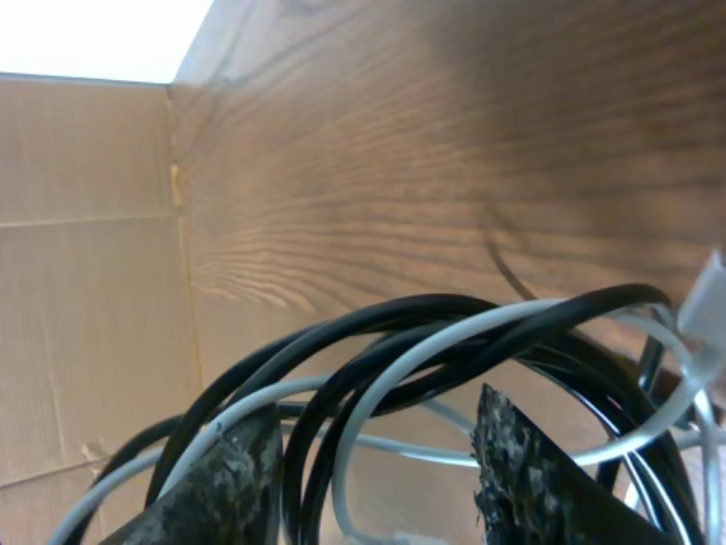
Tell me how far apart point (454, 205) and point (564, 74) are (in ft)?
0.264

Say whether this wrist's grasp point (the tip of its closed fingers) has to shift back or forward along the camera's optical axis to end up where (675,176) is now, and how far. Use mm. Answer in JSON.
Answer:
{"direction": "forward", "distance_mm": 61}

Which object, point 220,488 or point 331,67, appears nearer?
point 220,488

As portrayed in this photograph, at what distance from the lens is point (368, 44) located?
29.6 centimetres

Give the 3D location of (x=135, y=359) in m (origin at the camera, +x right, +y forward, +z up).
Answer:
(-0.374, 0.809, -0.143)

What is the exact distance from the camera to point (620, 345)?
178 mm

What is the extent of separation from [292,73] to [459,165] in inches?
8.37

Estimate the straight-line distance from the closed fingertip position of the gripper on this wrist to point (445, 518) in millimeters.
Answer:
224

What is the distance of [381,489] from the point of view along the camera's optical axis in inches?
13.60

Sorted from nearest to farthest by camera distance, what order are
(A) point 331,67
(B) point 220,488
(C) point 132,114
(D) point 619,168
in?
(B) point 220,488
(D) point 619,168
(A) point 331,67
(C) point 132,114

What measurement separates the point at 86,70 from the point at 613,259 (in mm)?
828

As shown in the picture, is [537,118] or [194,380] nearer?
[537,118]

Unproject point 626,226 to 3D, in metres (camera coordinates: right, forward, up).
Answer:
(0.093, 0.171, 0.016)

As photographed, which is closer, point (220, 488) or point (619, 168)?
point (220, 488)

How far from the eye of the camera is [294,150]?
407mm

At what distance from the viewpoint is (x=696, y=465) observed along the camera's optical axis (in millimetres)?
161

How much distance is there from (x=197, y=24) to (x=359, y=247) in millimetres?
465

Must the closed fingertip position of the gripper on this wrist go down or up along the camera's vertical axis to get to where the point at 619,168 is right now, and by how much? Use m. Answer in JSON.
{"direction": "up", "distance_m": 0.071}

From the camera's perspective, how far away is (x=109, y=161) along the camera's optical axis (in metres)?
0.785

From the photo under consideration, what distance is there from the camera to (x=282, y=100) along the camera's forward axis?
0.417 meters

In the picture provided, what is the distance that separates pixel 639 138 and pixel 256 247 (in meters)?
0.412

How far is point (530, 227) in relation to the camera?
0.683 ft

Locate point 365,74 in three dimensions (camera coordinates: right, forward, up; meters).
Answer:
(0.002, 0.303, 0.122)

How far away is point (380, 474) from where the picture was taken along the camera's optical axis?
1.132ft

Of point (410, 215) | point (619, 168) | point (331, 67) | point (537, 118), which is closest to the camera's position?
point (619, 168)

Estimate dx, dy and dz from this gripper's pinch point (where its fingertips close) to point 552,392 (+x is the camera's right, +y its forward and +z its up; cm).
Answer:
(8.0, 11.3, -1.7)

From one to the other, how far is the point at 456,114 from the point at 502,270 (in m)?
0.080
